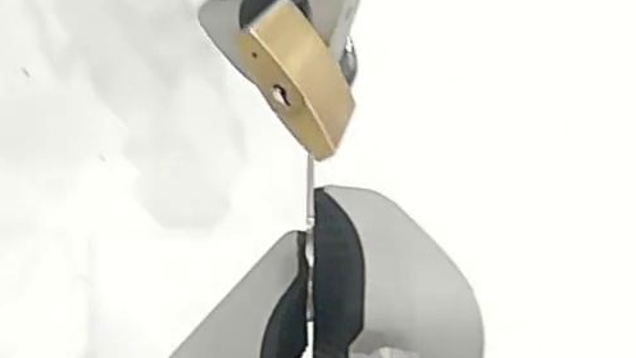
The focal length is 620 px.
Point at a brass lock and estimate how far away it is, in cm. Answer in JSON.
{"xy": [291, 64], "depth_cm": 18.5}
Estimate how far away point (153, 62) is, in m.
0.312
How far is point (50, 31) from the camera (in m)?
0.295
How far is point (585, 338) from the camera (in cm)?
38.4
